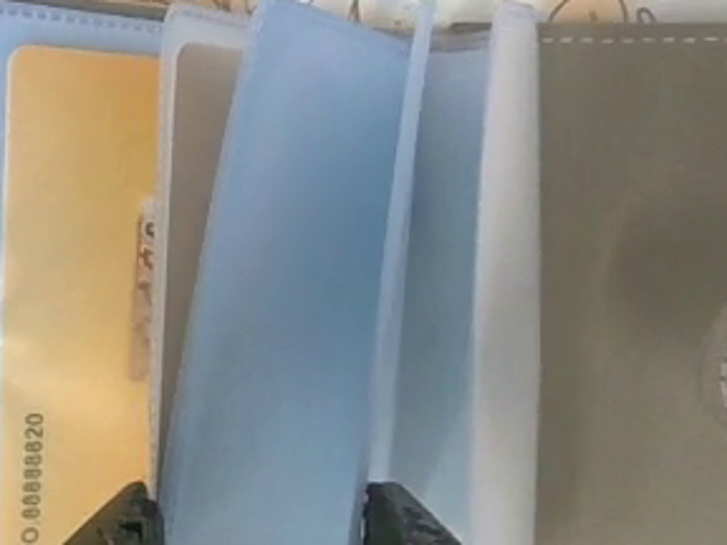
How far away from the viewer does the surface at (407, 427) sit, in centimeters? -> About 16.2 centimeters from the camera.
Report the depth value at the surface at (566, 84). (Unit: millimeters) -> 180 millimeters or so.
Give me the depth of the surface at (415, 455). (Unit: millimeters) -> Estimated at 161 millimeters.
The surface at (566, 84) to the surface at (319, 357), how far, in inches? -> Roughly 2.5 inches.
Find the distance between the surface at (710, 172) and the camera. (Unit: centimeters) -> Looks like 17.4 centimeters.
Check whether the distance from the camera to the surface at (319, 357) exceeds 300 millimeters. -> No.
